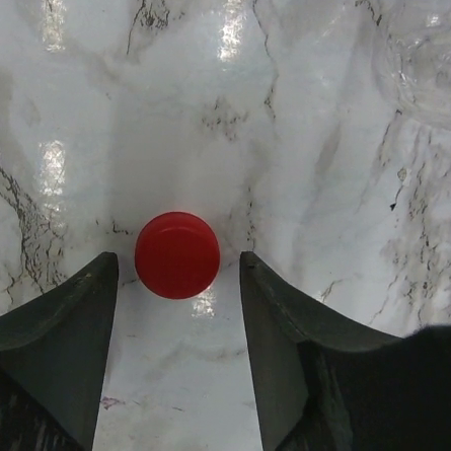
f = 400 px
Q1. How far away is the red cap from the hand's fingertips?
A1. Around 0.6 centimetres to the red cap.

